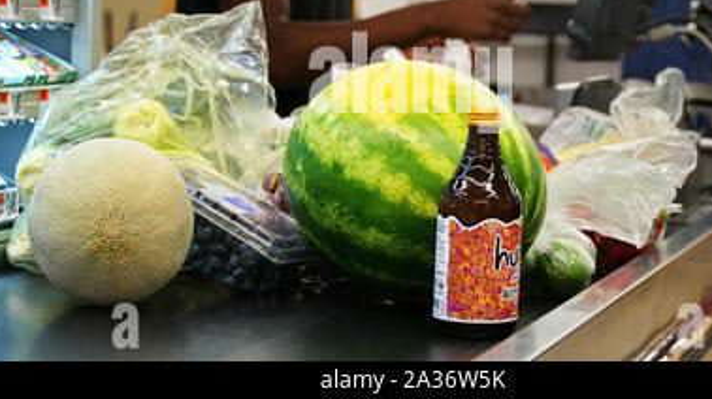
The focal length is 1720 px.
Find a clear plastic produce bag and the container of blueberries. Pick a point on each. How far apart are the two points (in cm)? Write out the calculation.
Clear plastic produce bag: pixel (174, 104), depth ≈ 191.9 cm
Container of blueberries: pixel (247, 238), depth ≈ 174.8 cm
Difference in the image plane ≈ 16.8 cm
Depth difference = 191.9 - 174.8 = 17.1 cm
Total distance = √(difference in the image plane² + depth difference²) = √(16.8² + 17.1²) = 24.0 cm
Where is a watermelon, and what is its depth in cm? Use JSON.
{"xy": [394, 168], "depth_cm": 169.6}
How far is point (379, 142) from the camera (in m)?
1.71
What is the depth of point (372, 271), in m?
1.71
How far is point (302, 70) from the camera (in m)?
2.82
